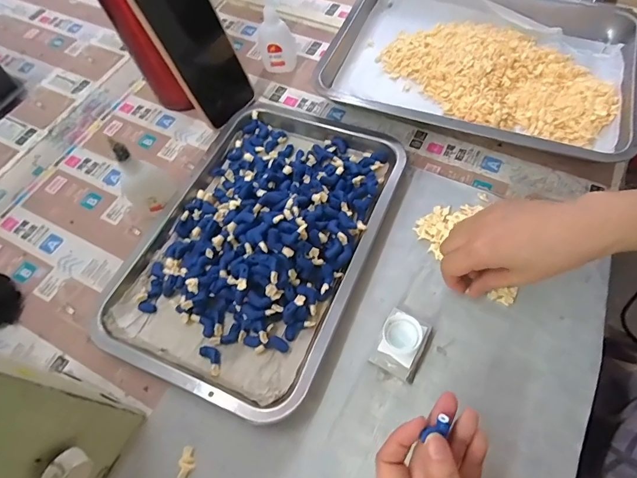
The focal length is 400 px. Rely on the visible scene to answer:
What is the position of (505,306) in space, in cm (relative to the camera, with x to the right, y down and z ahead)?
(16.6, 6.0, 34.4)

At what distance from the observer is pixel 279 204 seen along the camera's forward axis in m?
0.38

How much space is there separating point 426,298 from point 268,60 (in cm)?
36.7

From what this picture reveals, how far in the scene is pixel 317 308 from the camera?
358mm

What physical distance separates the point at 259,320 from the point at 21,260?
10.73 inches

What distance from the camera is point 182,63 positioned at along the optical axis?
0.47m

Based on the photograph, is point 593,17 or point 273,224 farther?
point 593,17

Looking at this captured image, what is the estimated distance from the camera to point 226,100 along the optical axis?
1.668 ft

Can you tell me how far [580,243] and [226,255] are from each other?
0.29m

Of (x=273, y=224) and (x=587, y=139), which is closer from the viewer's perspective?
(x=273, y=224)

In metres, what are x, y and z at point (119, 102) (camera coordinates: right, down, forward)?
(-0.255, -0.176, 0.525)

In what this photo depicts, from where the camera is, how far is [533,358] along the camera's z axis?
12.75 inches

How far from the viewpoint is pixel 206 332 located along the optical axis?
0.36 meters

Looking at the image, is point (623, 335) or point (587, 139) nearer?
point (587, 139)

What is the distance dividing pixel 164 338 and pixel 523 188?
38.2 cm

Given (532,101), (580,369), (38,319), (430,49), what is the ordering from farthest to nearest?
(430,49) > (532,101) > (38,319) > (580,369)

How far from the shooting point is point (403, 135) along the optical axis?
0.46 meters

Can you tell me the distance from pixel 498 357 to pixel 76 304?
1.288ft

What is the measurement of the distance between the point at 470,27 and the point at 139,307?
0.51 m

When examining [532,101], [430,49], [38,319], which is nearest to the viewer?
[38,319]

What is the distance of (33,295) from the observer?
0.40 metres

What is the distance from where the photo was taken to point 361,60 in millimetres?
509

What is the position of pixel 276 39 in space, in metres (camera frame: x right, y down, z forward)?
(-0.051, -0.244, 0.489)
